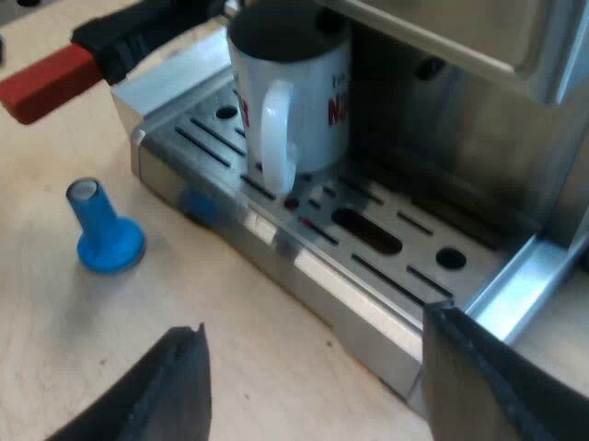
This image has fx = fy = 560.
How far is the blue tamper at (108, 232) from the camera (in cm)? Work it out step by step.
Real size ≈ 7.2 cm
Edge pixels: (98, 180), (116, 271)
Size in pixels = sqrt((116 - 98)^2 + (271 - 180)^2) = 93 px
Depth = focal length * real size / size in pixels = 560 * 7.2 / 93 = 43.4 cm
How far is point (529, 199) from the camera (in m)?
0.364
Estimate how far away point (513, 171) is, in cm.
36.0
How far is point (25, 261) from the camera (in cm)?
44.8
